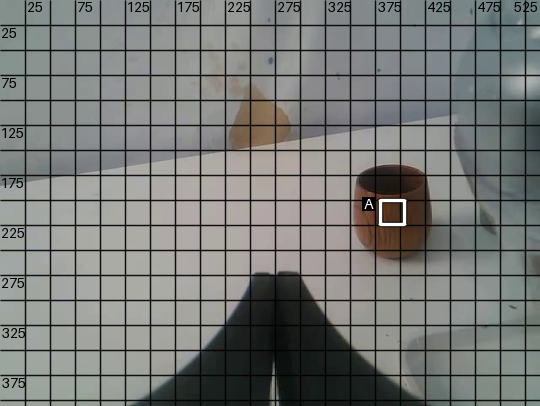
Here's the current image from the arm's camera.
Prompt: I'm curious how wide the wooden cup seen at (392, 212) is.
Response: Approximately 7.1 centimeters.

